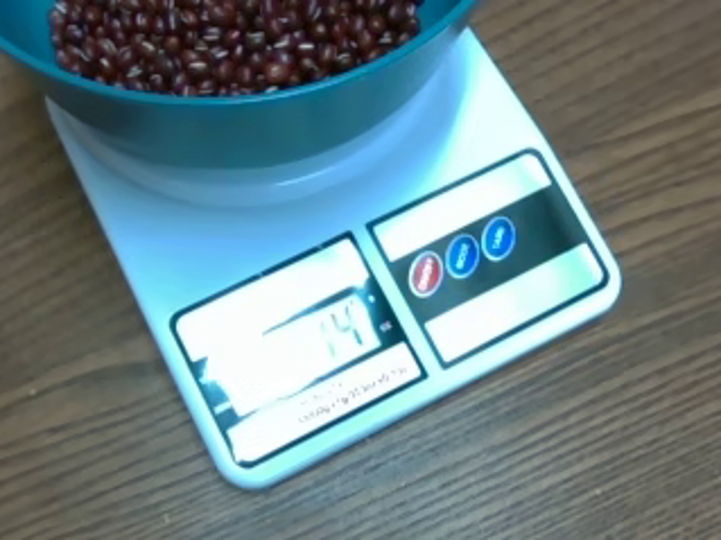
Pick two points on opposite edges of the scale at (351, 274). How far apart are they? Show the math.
Real size ≈ 15.1 cm
Edges: (140, 304), (524, 112)
Size in the image = √((524 − 140)² + (304 − 112)²) = 429 px
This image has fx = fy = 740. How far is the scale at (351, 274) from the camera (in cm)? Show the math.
Depth = focal length × real size / size in the image = 740 × 15.1 / 429 = 26.0 cm
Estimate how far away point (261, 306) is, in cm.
24.2
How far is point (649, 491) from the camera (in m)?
0.247
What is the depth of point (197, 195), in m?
0.240
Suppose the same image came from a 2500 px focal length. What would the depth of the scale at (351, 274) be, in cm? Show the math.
Depth = focal length × real size / size in the image = 2500 × 15.1 / 429 = 88.0 cm
